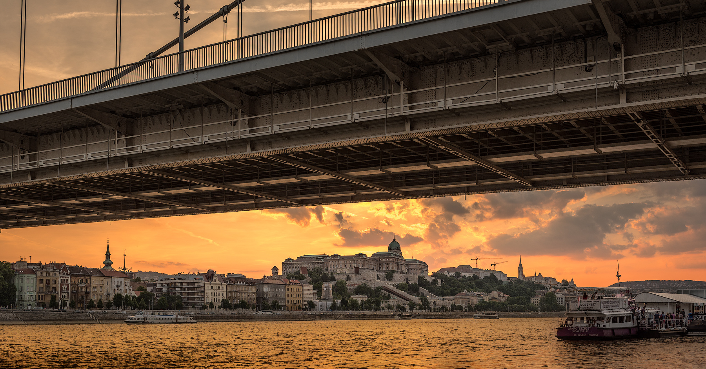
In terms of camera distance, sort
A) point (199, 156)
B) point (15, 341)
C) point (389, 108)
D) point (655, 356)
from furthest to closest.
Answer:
point (15, 341) > point (655, 356) > point (199, 156) > point (389, 108)

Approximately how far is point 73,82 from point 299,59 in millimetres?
13279

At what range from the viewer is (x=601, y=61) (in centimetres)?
2064

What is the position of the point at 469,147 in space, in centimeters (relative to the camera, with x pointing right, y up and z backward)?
(491, 156, -2811)

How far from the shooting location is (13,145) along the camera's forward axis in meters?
33.8

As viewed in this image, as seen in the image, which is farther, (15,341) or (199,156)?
(15,341)

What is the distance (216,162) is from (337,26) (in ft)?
26.7

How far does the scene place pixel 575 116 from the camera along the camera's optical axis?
20891mm

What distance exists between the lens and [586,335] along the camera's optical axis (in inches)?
2343

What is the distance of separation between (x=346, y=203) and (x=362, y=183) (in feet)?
20.0

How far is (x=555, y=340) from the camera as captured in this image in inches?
2731

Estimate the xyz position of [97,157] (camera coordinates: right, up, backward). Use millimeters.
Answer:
(-11630, 1223, -30422)

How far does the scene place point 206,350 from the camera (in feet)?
181

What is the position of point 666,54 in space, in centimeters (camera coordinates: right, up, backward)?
(934, 386, -1991)

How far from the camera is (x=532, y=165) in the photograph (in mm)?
30344

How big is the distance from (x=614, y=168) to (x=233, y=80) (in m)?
16.5

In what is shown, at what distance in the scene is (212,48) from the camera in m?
27.0

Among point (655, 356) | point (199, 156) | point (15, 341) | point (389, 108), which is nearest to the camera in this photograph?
point (389, 108)

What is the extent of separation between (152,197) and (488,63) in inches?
898

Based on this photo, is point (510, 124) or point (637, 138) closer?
point (510, 124)

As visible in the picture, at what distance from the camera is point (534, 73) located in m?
21.7

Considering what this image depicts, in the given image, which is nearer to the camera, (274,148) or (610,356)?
(274,148)

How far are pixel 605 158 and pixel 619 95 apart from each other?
9253 millimetres
